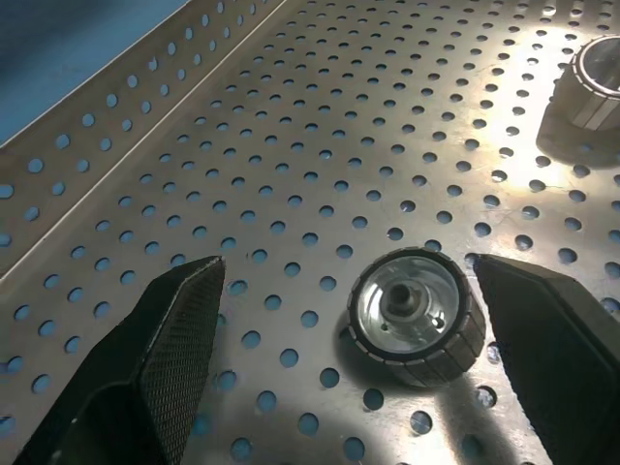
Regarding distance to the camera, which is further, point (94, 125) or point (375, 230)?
point (94, 125)

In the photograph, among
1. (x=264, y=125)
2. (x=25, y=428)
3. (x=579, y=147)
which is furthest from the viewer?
(x=264, y=125)

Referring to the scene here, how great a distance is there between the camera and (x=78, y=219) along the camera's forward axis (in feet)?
0.587

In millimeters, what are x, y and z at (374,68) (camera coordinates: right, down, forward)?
(37, -96, 216)

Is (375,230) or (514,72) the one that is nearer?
(375,230)

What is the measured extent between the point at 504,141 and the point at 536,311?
121mm

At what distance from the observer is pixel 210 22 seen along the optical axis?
22.7cm

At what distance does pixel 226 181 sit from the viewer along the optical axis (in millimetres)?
181

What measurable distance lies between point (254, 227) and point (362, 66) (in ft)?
0.399

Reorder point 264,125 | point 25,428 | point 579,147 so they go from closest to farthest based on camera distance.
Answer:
point 25,428 < point 579,147 < point 264,125

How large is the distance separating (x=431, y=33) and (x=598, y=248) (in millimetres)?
160

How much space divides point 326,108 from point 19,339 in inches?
6.86

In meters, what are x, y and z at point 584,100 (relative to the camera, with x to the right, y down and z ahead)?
(0.118, -0.059, 0.162)

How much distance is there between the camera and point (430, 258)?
0.370ft

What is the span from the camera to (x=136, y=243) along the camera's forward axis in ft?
0.549

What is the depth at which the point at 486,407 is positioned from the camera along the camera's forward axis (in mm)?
114

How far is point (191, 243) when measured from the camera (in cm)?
16.3

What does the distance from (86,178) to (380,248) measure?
0.475 ft

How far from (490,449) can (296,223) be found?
103mm

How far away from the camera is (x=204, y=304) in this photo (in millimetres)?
91

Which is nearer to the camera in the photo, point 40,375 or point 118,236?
point 40,375

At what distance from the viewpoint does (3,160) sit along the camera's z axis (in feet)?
0.498

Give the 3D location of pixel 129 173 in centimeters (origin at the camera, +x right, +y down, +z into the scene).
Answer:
(-9.2, -3.1, 19.2)
